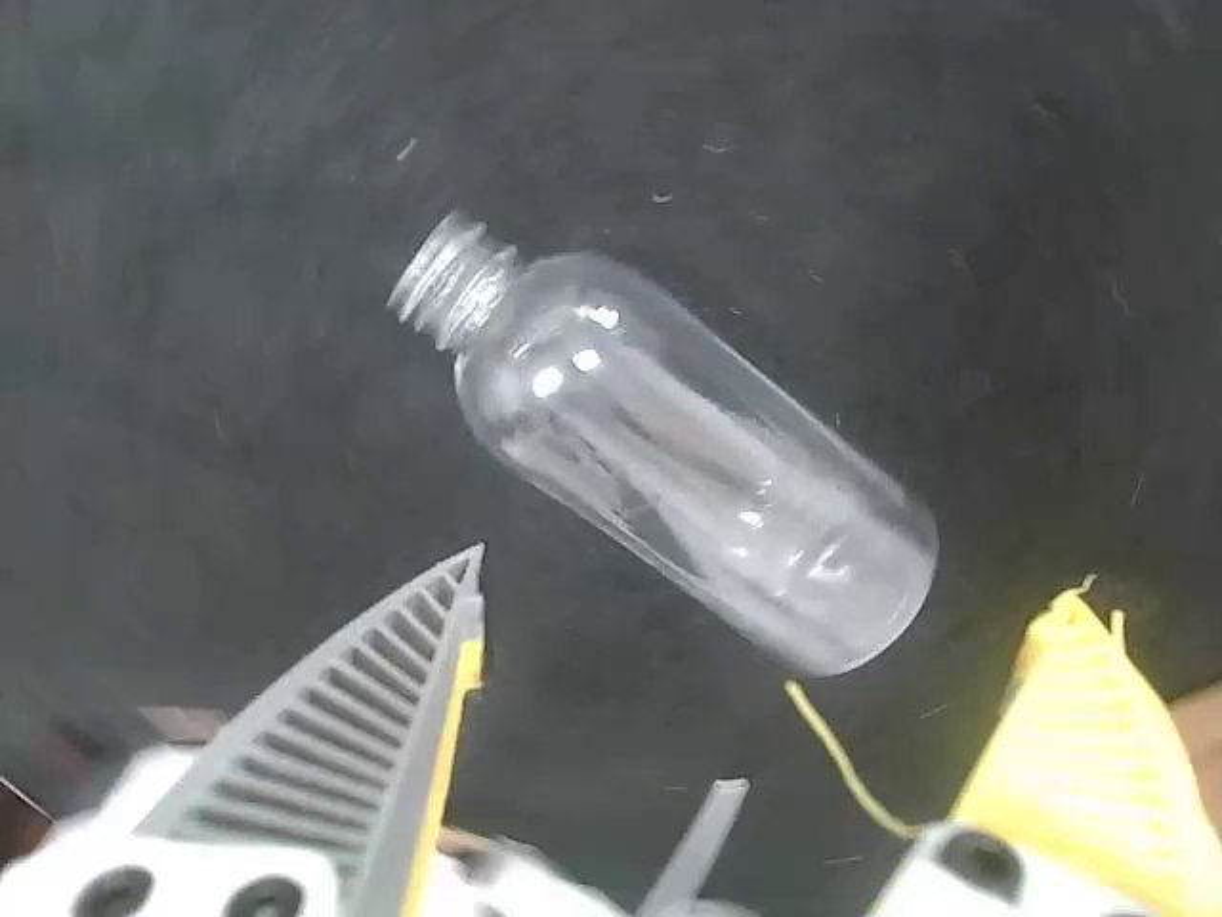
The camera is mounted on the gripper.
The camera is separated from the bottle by 7.1 in.
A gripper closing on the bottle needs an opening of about 1.9 in.
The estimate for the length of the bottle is 5.4 in.
